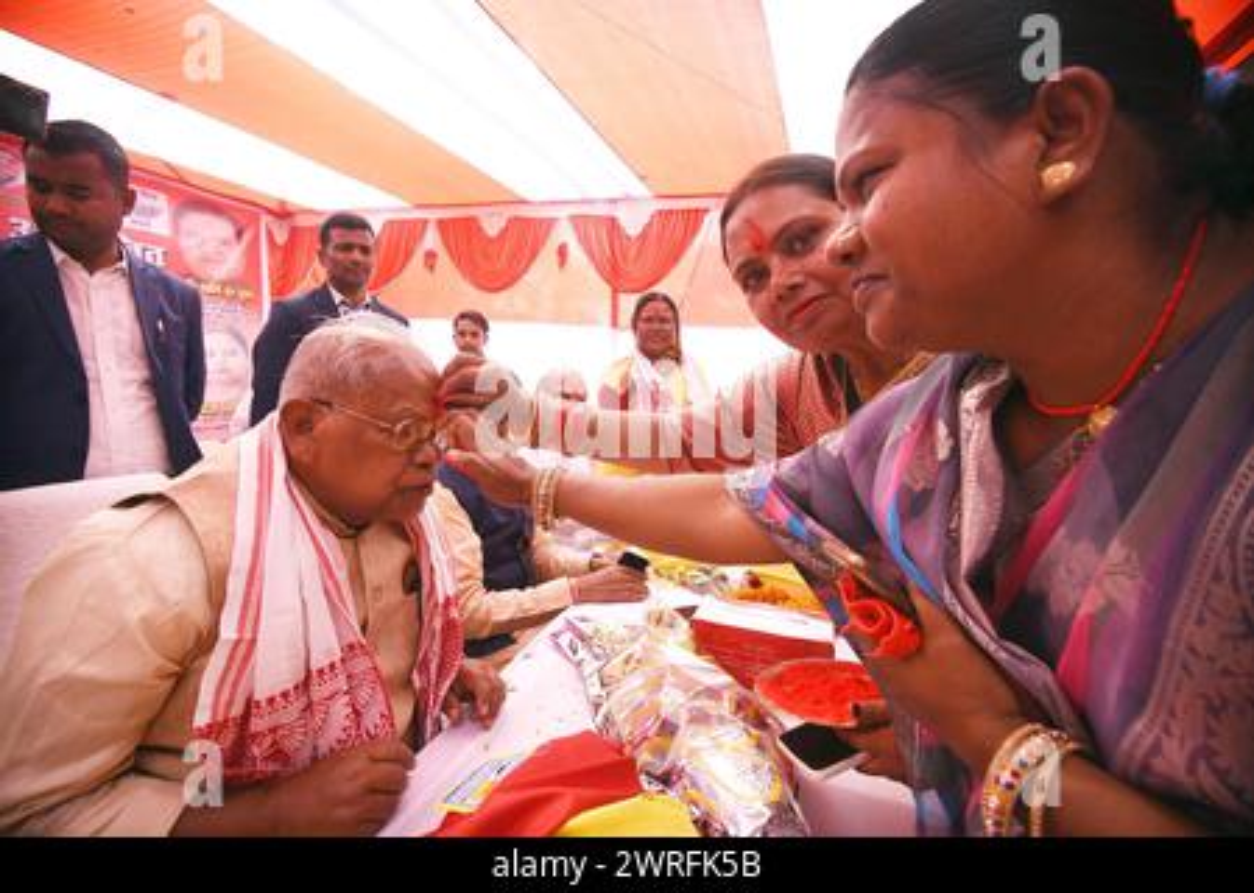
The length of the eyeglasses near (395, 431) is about 161 mm.
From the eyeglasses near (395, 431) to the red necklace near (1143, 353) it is 717 mm.
